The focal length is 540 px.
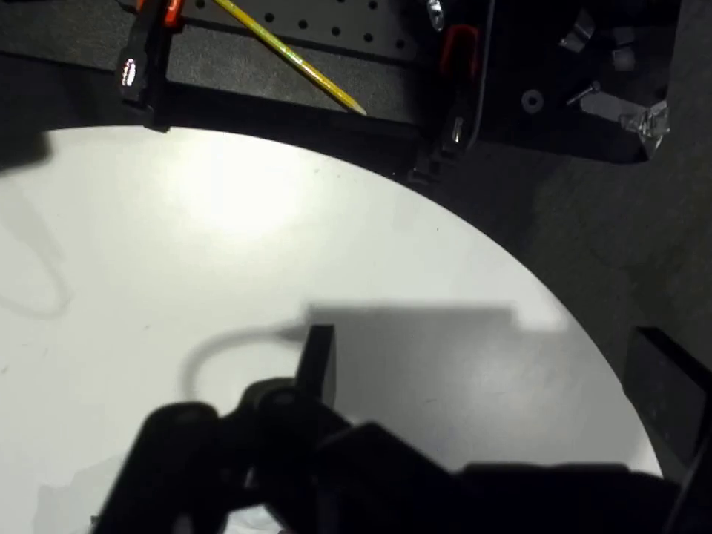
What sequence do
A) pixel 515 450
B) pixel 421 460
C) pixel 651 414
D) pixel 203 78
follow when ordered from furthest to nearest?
1. pixel 515 450
2. pixel 203 78
3. pixel 651 414
4. pixel 421 460

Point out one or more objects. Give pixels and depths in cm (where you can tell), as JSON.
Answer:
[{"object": "clamp", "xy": [143, 59], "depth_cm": 37.2}, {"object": "bag", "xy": [254, 520]}]

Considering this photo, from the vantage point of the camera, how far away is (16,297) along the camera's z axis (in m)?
0.455

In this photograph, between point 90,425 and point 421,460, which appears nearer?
point 421,460

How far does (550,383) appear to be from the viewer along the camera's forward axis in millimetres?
504

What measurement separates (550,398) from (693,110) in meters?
1.201

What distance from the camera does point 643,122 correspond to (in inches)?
15.52

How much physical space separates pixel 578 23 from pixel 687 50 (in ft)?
4.051

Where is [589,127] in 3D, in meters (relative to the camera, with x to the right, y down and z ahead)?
(0.174, -0.104, 0.398)

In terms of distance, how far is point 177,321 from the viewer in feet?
1.535

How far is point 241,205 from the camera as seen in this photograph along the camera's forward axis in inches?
18.42

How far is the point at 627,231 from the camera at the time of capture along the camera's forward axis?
133.8 cm

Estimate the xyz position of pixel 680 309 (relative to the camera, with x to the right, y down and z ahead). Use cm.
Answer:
(83.3, 11.0, 136.1)

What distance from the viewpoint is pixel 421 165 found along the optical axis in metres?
0.457

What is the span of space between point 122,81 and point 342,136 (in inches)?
6.79

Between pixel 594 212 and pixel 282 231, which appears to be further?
pixel 594 212

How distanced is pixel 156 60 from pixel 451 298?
0.302 metres

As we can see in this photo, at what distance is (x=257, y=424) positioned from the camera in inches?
4.39
